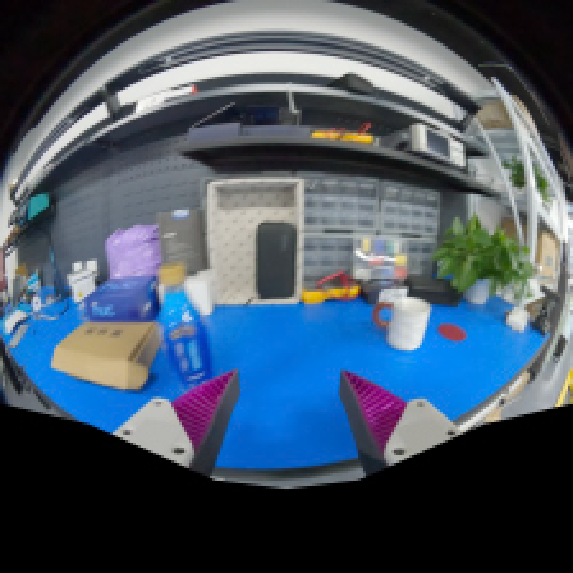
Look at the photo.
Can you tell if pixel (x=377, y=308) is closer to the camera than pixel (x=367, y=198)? Yes
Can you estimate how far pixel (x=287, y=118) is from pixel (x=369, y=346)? The distance is about 0.715 m.
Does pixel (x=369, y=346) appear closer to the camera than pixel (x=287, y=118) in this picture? Yes
